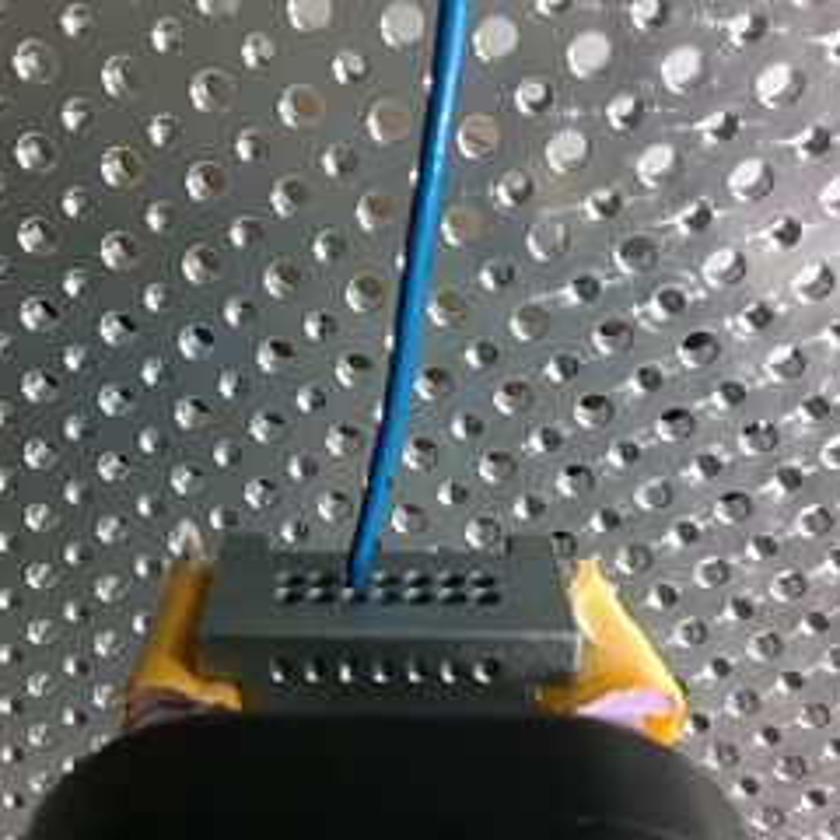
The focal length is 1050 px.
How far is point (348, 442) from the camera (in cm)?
27.5
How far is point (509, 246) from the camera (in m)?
0.244
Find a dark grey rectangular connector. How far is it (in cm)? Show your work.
Pixel: (442, 638)
Endpoints: (201, 623), (575, 628)
Apparent size = sqrt((575 - 201)^2 + (628 - 623)^2) = 374 px
Real size: about 4.1 cm
Distance from the camera = focal length * real size / apparent size = 1050 * 4.1 / 374 = 11.5 cm
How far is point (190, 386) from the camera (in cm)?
26.9
